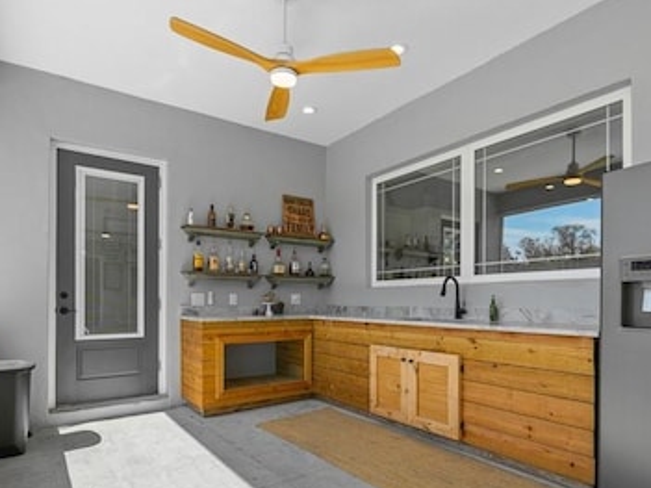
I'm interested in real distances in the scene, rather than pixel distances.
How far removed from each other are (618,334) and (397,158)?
9.91 ft

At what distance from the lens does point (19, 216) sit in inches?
153

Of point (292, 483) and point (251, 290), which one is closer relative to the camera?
point (292, 483)

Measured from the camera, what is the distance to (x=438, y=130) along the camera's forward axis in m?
4.28

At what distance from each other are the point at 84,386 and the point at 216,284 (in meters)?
1.58

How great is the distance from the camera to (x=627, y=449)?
6.58 ft

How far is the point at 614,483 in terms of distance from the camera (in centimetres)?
203

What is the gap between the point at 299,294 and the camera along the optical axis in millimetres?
5391

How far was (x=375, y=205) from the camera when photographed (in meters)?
5.11

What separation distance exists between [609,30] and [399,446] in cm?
320

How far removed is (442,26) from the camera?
11.2ft

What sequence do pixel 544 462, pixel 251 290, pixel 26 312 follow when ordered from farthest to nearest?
pixel 251 290 > pixel 26 312 > pixel 544 462

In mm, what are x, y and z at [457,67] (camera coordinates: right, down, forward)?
(1148, -1474, 3963)

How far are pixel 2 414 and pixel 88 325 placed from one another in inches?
47.3

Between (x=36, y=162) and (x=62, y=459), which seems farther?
(x=36, y=162)

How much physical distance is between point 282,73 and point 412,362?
7.57 feet

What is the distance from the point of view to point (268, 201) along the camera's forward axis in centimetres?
530

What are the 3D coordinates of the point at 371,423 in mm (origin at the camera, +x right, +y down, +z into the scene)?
(420, 1615, 3696)

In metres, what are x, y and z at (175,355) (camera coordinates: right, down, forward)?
(-1.53, 1.17, 4.43)

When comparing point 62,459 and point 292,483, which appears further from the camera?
point 62,459

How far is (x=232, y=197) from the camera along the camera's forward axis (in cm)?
504

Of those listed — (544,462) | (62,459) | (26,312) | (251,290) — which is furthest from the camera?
(251,290)

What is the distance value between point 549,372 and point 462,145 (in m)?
2.32
